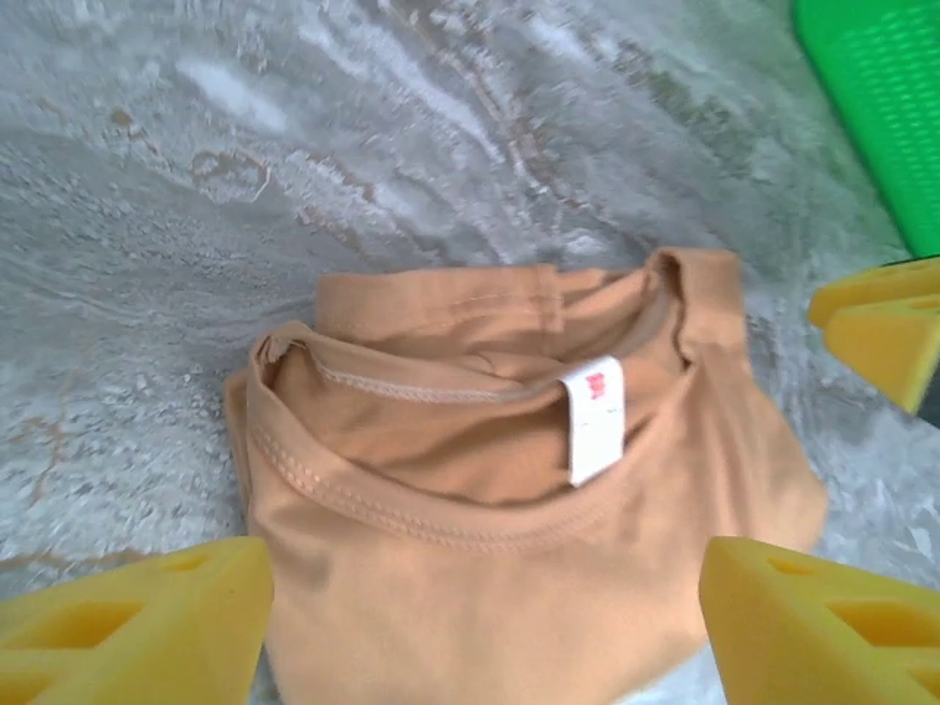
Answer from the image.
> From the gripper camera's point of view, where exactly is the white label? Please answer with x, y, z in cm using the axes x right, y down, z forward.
(3.6, 1.0, 17.7)
